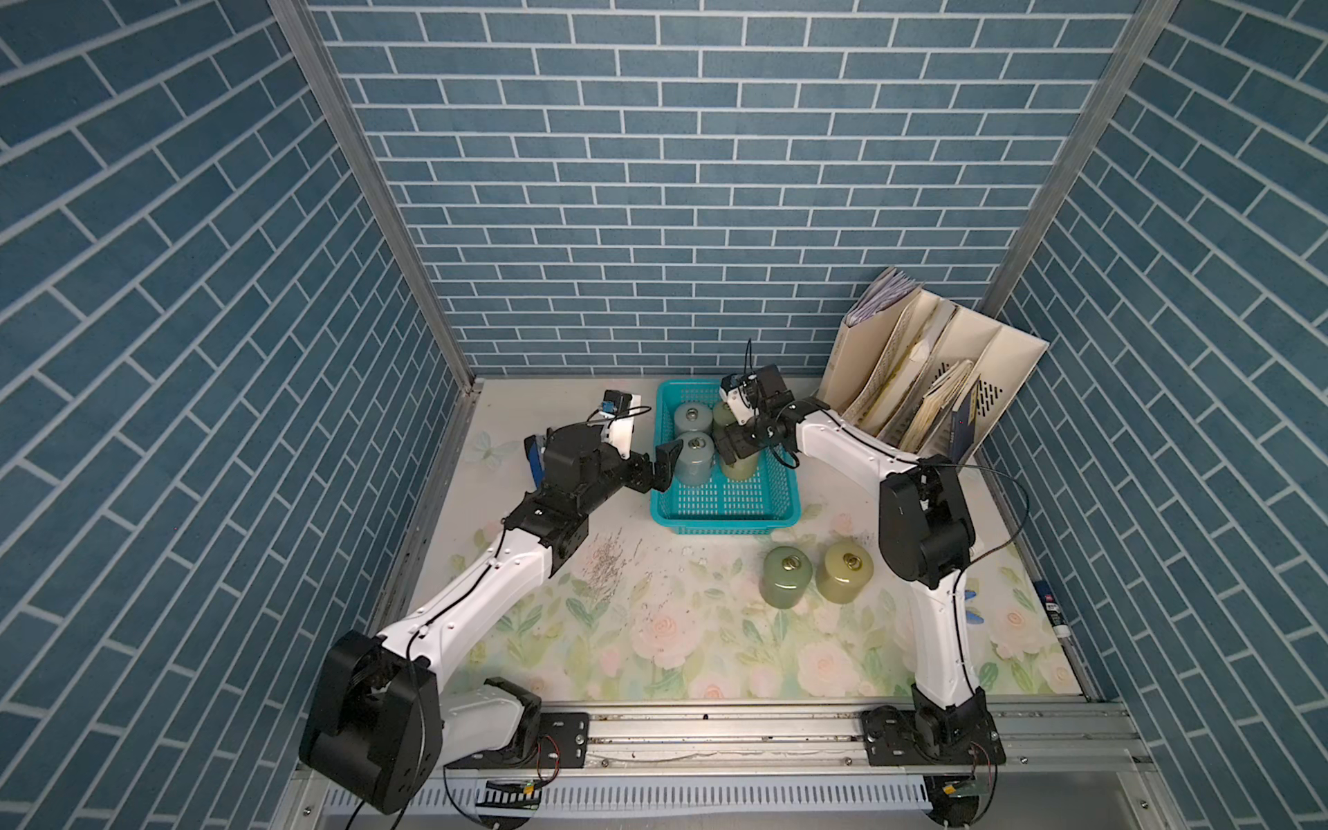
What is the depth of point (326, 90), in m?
0.770
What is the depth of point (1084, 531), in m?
0.855
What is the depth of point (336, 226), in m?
0.821
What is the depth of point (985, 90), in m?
0.802
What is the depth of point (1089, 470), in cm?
84.7
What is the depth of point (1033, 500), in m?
0.988
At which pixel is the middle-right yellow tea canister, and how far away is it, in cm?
(743, 467), 102.7 cm
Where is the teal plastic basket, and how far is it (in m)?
(669, 395), 1.087 m
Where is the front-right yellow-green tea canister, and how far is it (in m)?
(844, 573), 0.839 m
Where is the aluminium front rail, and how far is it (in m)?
(629, 766), 0.735 m
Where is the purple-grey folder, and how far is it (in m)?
(893, 284), 0.991 m
